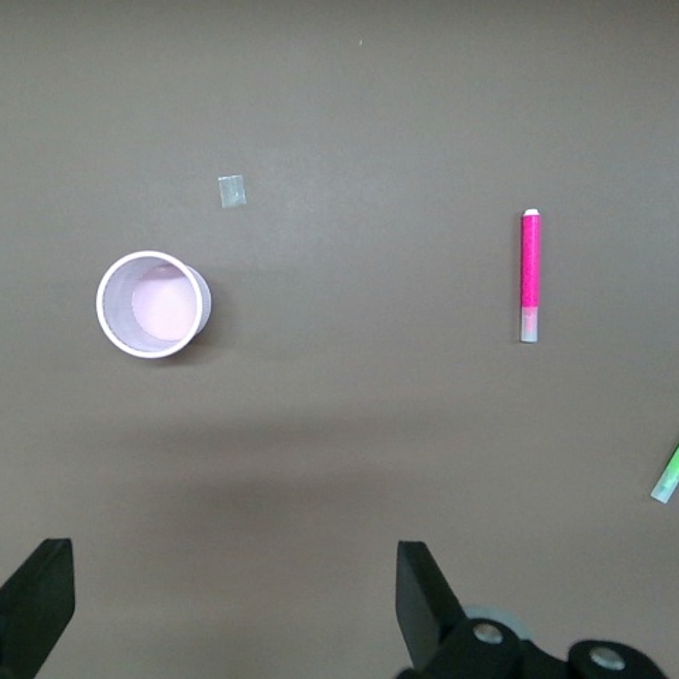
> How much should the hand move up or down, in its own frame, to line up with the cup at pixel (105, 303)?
7.1 centimeters up.
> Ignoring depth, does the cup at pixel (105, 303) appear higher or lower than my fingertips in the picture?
Higher.
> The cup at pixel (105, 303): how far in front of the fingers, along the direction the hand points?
Approx. 30.6 centimeters.
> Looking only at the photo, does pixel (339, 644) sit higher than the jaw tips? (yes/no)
No.
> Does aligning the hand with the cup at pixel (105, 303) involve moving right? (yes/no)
No
